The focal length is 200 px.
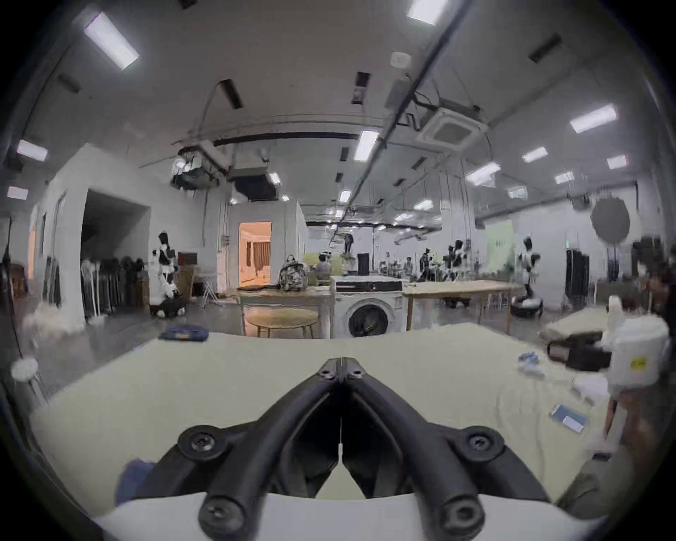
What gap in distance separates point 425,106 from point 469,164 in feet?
19.16

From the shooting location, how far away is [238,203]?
20.276ft

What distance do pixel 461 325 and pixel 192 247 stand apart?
21.713 ft

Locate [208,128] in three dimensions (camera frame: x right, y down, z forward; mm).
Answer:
(-4043, -4461, 4353)

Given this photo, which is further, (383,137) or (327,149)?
(327,149)

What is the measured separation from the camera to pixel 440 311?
4.02m

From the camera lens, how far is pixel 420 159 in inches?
276.39

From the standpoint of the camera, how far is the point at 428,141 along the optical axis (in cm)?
302.8

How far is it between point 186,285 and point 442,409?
526.9 cm

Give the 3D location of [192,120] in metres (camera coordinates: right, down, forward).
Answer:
(-4.339, -4.497, 3.775)

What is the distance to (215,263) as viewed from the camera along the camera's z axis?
5377 millimetres

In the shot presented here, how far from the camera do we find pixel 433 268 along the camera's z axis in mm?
6764

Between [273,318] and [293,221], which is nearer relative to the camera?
[273,318]

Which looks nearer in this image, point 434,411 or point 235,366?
point 434,411

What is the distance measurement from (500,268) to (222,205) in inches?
324.88

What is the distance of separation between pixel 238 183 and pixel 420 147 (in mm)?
6363

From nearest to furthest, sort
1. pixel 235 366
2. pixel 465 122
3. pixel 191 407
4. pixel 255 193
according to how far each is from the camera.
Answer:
1. pixel 191 407
2. pixel 235 366
3. pixel 465 122
4. pixel 255 193

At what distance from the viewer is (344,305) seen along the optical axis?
162.3cm

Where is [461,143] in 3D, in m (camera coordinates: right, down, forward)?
(2.378, -2.454, 2.884)

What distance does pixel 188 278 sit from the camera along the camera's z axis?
398.7cm

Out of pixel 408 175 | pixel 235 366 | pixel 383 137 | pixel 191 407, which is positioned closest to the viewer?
pixel 191 407

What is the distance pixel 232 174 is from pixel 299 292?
4809 millimetres

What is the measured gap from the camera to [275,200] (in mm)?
6338
